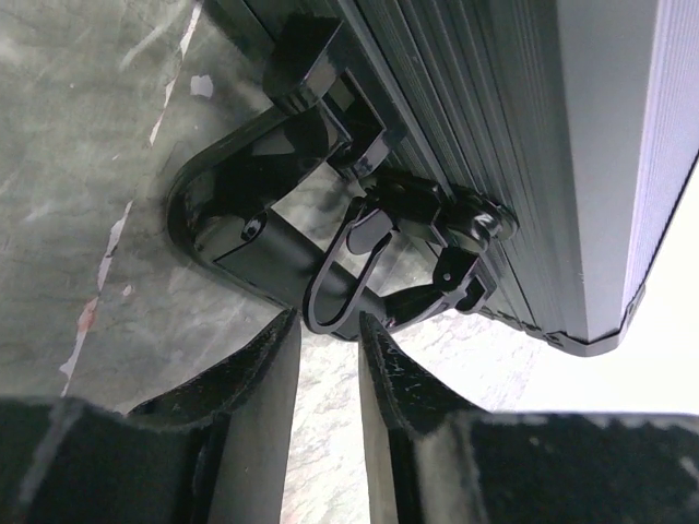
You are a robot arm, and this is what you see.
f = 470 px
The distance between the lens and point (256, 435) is 7.8cm.
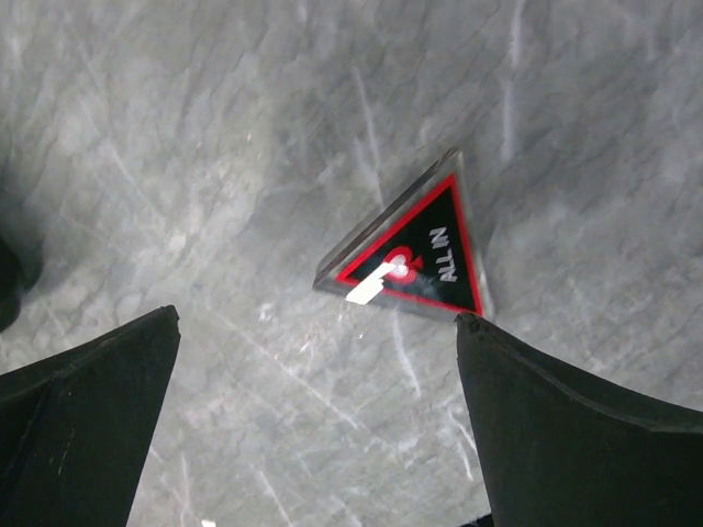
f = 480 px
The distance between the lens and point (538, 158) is 15.7cm.
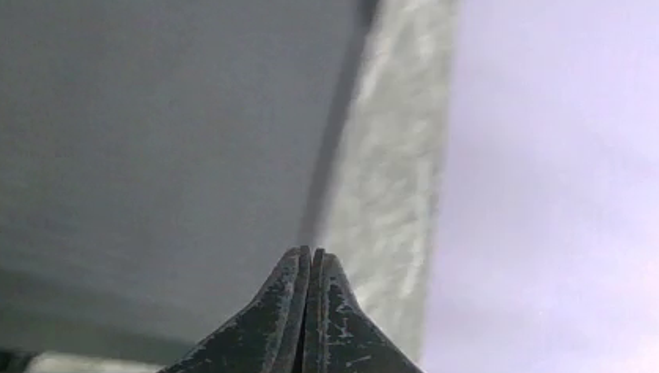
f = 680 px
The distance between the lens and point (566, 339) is 59.8cm.
